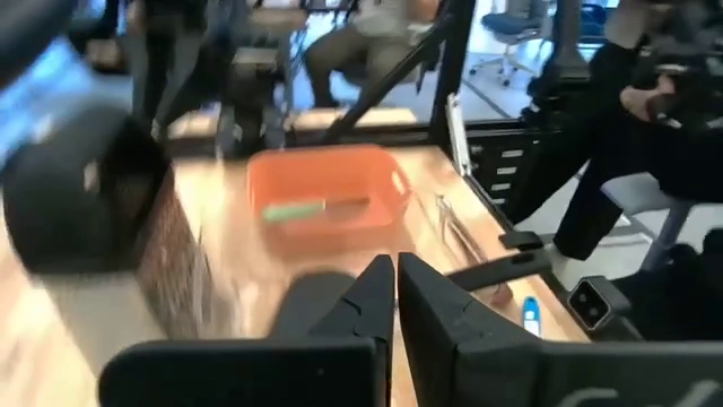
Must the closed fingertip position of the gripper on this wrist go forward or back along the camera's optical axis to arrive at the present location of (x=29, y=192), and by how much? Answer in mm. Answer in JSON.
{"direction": "forward", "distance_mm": 70}

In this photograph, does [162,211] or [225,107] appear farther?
[225,107]

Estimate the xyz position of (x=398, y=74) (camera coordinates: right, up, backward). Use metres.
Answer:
(0.059, 0.227, -0.624)

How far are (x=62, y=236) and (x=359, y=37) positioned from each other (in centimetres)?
198.7

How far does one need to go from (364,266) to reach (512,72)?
12.427 ft

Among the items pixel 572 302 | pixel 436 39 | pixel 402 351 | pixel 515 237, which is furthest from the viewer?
pixel 436 39

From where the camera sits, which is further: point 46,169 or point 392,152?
point 392,152

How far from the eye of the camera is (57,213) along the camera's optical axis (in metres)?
0.18

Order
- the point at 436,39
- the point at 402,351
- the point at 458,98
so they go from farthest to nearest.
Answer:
the point at 458,98
the point at 436,39
the point at 402,351

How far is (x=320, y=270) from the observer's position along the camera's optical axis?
0.45 metres

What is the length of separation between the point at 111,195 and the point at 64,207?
0.02 m

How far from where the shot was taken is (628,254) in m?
1.68

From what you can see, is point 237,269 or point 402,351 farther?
point 237,269

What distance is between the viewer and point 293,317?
39.2 centimetres

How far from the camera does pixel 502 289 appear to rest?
0.44 meters

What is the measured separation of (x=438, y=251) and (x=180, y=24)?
0.38 m

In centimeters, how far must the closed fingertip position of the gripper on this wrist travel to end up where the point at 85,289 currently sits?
20.2

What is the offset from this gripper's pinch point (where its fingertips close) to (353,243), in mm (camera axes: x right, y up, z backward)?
(-24, -28, -363)

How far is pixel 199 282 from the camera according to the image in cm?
32.5

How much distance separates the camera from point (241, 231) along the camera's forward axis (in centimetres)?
50.7

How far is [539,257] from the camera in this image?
0.957 ft

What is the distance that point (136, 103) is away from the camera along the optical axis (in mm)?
280

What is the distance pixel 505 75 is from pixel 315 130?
11.392ft

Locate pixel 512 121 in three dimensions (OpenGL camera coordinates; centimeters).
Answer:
(32.1, 18.5, -78.9)

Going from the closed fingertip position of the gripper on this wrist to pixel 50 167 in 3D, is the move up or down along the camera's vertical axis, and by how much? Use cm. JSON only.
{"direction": "up", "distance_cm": 3.9}

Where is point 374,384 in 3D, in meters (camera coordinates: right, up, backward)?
(0.001, -0.017, -0.036)

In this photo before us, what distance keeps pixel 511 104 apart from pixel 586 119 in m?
2.58
